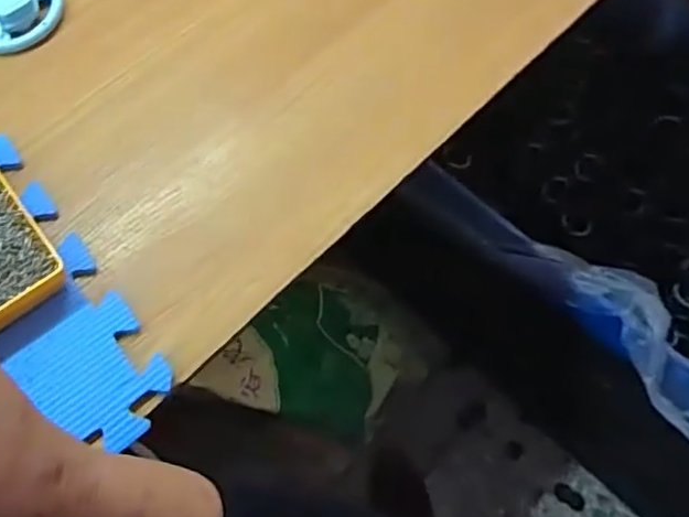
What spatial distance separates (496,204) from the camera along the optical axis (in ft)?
3.792

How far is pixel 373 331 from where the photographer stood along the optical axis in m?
1.119

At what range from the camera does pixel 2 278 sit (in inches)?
16.45

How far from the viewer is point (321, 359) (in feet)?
3.352

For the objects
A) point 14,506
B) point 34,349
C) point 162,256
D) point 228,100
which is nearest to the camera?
point 14,506

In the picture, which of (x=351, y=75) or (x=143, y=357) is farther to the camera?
(x=351, y=75)

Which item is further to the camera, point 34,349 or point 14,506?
point 34,349

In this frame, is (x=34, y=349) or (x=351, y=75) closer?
(x=34, y=349)

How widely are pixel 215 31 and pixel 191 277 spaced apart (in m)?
0.242

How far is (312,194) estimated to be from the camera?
1.750 ft

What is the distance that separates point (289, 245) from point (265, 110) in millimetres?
129

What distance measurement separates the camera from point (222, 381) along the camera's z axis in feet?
2.671

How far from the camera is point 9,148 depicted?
489 millimetres

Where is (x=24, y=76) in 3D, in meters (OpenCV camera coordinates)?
(-0.276, -0.155, 0.520)

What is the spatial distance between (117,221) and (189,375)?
0.130 meters

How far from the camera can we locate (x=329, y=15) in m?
0.614

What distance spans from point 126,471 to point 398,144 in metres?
0.377

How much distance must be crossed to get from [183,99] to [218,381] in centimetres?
38.1

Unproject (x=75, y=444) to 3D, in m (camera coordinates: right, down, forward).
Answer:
(-0.100, 0.069, 0.244)

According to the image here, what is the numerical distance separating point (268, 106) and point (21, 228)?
23.6 cm

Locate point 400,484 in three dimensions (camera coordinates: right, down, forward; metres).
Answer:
(0.081, 0.396, 1.337)

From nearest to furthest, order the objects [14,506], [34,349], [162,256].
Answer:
[14,506] < [34,349] < [162,256]

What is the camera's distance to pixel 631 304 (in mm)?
926
